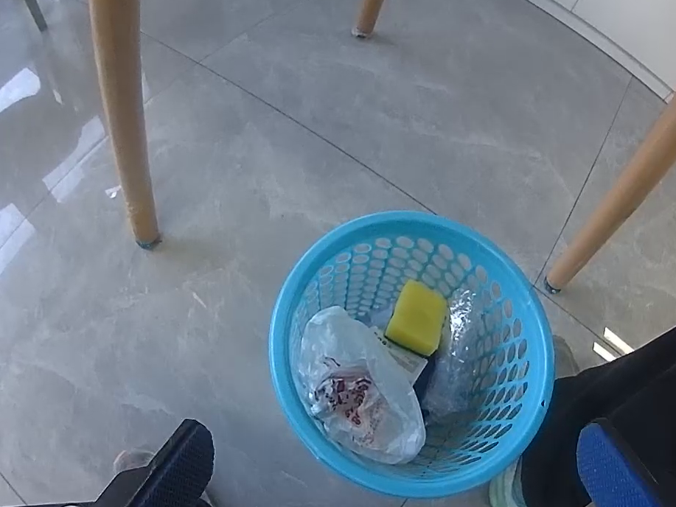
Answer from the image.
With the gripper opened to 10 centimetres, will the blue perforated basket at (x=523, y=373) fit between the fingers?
no

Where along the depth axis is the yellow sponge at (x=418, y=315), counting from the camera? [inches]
The yellow sponge at (x=418, y=315) sits about 19.7 inches away.

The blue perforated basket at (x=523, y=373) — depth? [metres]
Looks like 0.452 metres.

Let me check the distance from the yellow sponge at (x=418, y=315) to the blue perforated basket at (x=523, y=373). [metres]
About 0.132 metres.

